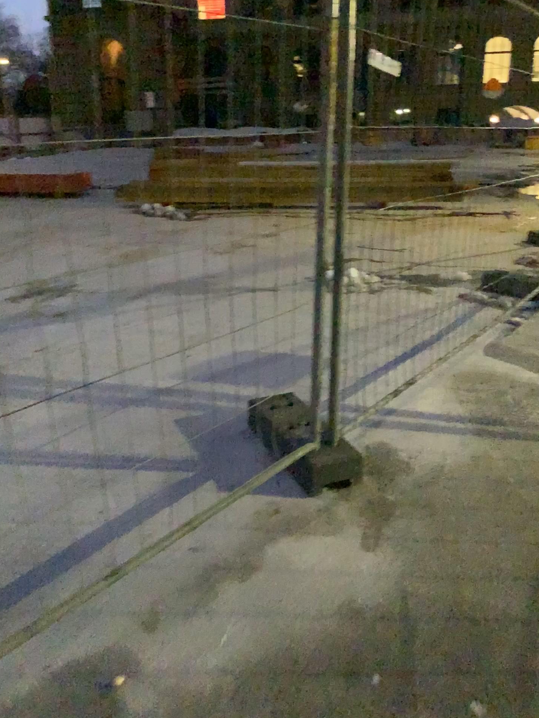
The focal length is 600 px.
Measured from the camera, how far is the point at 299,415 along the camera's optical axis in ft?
8.89

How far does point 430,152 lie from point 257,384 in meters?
1.44

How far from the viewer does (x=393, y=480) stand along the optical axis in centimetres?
249

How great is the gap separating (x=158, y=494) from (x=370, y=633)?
968 mm

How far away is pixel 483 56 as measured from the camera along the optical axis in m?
3.10

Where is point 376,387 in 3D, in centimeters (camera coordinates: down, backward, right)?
(16, -335, 59)

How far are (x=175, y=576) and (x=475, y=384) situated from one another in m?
2.15

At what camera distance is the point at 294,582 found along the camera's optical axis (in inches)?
76.2

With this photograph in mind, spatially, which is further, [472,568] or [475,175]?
[475,175]

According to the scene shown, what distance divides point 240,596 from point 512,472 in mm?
1341

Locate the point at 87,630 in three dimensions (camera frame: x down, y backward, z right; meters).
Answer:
(0.78, -1.73, -0.52)

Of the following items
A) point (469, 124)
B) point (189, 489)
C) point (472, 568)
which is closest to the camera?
point (472, 568)

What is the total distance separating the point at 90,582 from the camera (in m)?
1.90

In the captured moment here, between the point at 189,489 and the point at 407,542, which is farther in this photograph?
the point at 189,489

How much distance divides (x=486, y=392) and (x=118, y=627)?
92.1 inches

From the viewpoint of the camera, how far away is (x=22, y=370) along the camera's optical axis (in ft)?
11.6

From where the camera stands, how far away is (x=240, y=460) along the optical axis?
8.45 feet

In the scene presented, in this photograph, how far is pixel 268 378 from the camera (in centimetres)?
332

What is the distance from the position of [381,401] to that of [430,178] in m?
1.15

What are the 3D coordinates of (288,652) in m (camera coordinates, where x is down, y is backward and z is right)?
(0.81, -1.68, 0.05)

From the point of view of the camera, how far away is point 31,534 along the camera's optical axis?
2.16 metres

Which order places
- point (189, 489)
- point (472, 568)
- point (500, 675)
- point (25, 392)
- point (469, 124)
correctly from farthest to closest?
point (25, 392)
point (469, 124)
point (189, 489)
point (472, 568)
point (500, 675)
